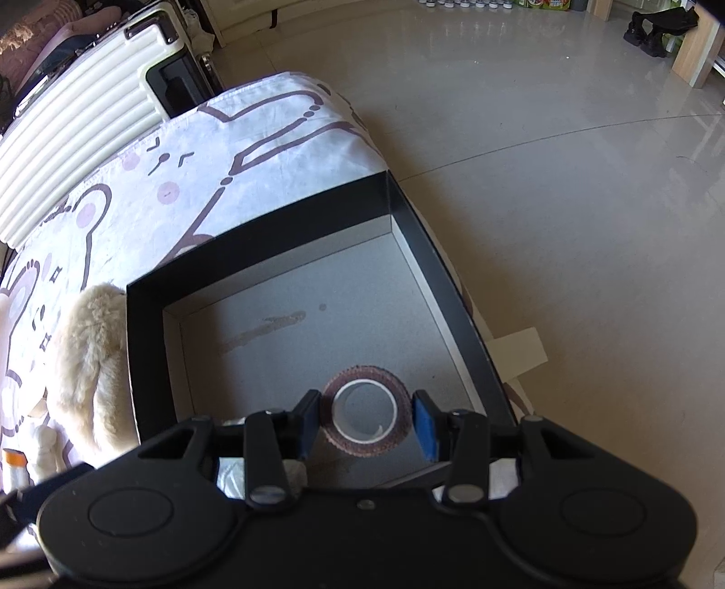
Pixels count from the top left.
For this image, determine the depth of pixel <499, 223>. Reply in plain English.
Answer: Around 0.455 m.
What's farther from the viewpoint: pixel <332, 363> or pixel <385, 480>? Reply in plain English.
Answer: Pixel <332, 363> is farther.
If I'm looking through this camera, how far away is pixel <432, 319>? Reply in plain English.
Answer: Looks like 0.233 m.
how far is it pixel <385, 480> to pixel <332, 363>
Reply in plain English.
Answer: Around 0.087 m, point to point.
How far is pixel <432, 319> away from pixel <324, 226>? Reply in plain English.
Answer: About 0.099 m.
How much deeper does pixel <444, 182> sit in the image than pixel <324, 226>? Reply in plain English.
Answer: About 0.264 m.
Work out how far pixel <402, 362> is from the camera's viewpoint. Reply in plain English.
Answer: It's 0.225 m away.
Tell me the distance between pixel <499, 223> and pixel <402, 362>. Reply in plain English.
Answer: 0.328 m or so.
